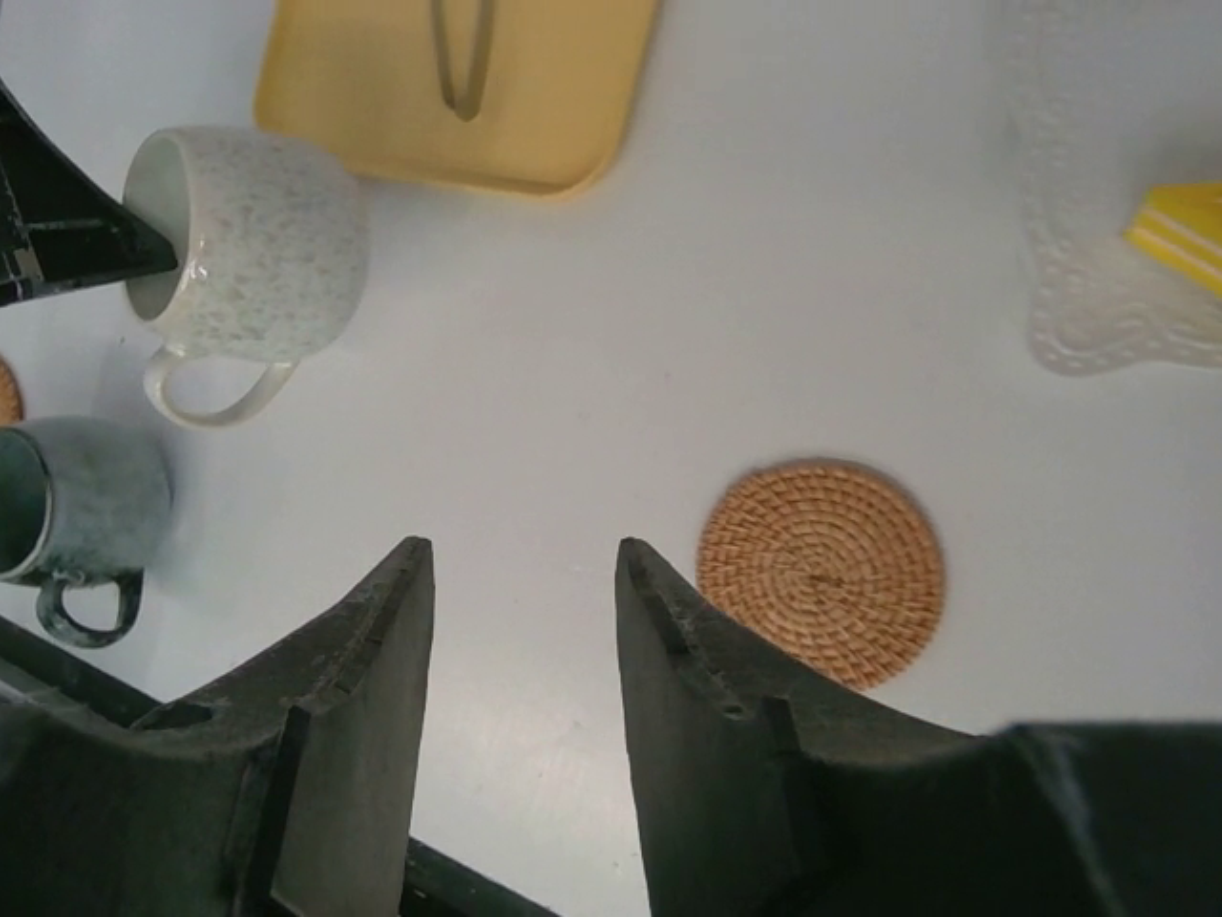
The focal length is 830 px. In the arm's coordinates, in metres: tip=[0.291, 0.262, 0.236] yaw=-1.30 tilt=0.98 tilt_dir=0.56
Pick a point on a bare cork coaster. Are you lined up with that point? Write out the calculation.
Bare cork coaster: at (816, 554)
Going straight down, the gripper lands at: (733, 509)
Offset right in the picture ~ 0.034 m
Offset up in the picture ~ -0.019 m
Picture right, in the arm's axes = (cos(yaw), sin(yaw)) = (cos(-1.30), sin(-1.30)) = (0.267, -0.964)
Picture up, in the arm's axes = (-sin(yaw), cos(yaw)) = (0.964, 0.267)
Move = offset right * picture right + offset up * picture up = 0.034 * (0.267, -0.964) + (-0.019) * (0.964, 0.267) = (-0.009, -0.038) m
New position = tip + move = (0.291, 0.262) + (-0.009, -0.038) = (0.282, 0.224) m
Length of the move = sqrt((-0.009)**2 + (-0.038)**2) = 0.039 m
Lined up (within 0.02 m)? 0.039 >= 0.02, so no
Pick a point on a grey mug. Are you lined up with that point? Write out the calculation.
Grey mug: at (63, 491)
Going straight down, the gripper lands at: (733, 509)
Offset right in the picture ~ -0.320 m
Offset up in the picture ~ 0.007 m
Picture right, in the arm's axes = (cos(yaw), sin(yaw)) = (cos(-1.30), sin(-1.30)) = (0.267, -0.964)
Picture up, in the arm's axes = (-sin(yaw), cos(yaw)) = (0.964, 0.267)
Move = offset right * picture right + offset up * picture up = -0.320 * (0.267, -0.964) + 0.007 * (0.964, 0.267) = (-0.079, 0.310) m
New position = tip + move = (0.291, 0.262) + (-0.079, 0.310) = (0.212, 0.572) m
Length of the move = sqrt((-0.079)**2 + 0.310**2) = 0.320 m
Lined up (within 0.02 m)? 0.320 >= 0.02, so no
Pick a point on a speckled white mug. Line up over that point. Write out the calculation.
Speckled white mug: at (243, 191)
Going straight down, the gripper lands at: (733, 509)
Offset right in the picture ~ -0.160 m
Offset up in the picture ~ 0.121 m
Picture right, in the arm's axes = (cos(yaw), sin(yaw)) = (cos(-1.30), sin(-1.30)) = (0.267, -0.964)
Picture up, in the arm's axes = (-sin(yaw), cos(yaw)) = (0.964, 0.267)
Move = offset right * picture right + offset up * picture up = -0.160 * (0.267, -0.964) + 0.121 * (0.964, 0.267) = (0.074, 0.187) m
New position = tip + move = (0.291, 0.262) + (0.074, 0.187) = (0.365, 0.449) m
Length of the move = sqrt(0.074**2 + 0.187**2) = 0.201 m
Lined up already (within 0.02 m)? 0.201 >= 0.02, so no
